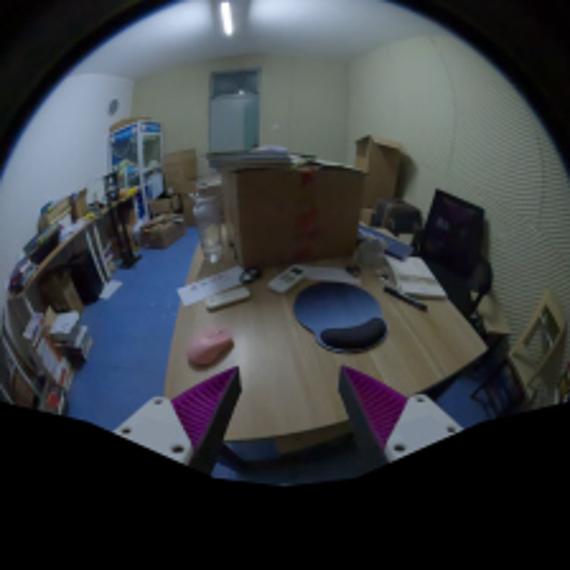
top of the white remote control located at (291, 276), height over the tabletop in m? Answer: Roughly 0.019 m
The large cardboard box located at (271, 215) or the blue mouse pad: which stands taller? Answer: The large cardboard box
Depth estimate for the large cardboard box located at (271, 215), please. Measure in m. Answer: Roughly 0.608 m
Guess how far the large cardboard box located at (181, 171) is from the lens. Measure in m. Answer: Roughly 2.688 m
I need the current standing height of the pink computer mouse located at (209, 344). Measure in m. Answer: Roughly 0.033 m
